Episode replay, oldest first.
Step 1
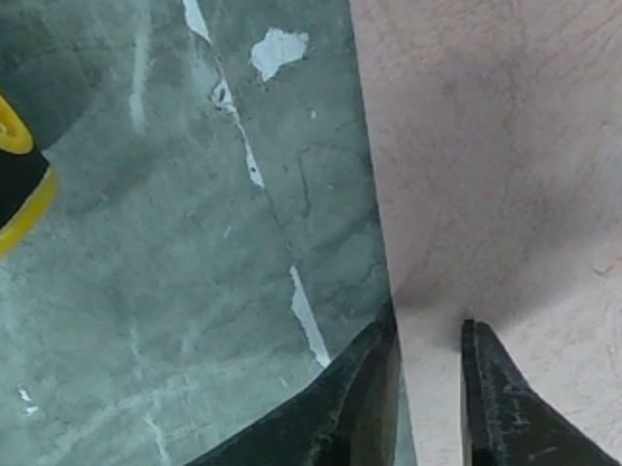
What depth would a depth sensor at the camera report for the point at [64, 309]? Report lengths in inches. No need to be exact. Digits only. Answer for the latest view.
6
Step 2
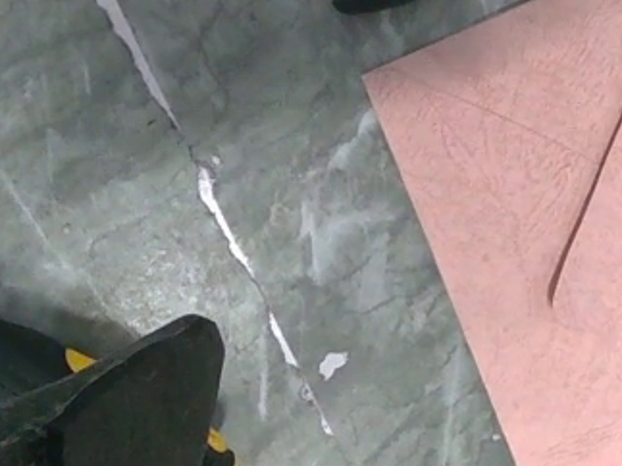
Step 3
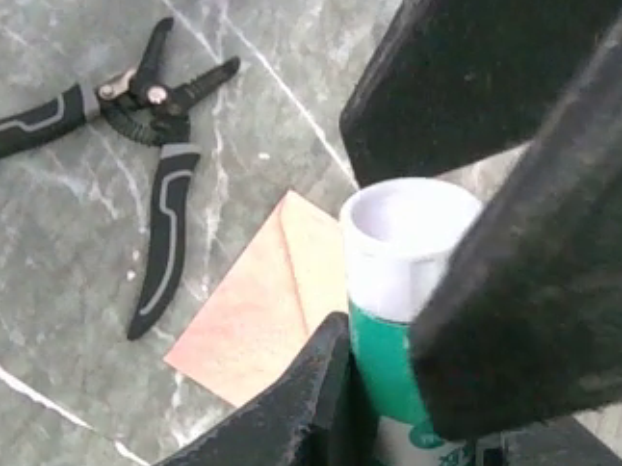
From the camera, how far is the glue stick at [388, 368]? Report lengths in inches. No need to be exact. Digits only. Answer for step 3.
4
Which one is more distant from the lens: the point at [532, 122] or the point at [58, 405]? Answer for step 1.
point at [58, 405]
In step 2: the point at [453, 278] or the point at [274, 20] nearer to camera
point at [274, 20]
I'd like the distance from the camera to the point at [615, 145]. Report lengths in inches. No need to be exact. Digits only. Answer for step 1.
5
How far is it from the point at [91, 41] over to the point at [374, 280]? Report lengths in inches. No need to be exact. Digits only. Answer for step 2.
3
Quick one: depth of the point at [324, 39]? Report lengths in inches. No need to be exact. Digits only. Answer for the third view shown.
19
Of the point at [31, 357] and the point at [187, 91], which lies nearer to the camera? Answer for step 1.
point at [187, 91]
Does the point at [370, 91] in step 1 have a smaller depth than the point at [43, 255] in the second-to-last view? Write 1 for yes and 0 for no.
1
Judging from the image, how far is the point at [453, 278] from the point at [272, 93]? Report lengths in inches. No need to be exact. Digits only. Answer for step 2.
3
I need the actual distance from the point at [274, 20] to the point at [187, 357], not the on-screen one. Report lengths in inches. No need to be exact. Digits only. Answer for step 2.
3
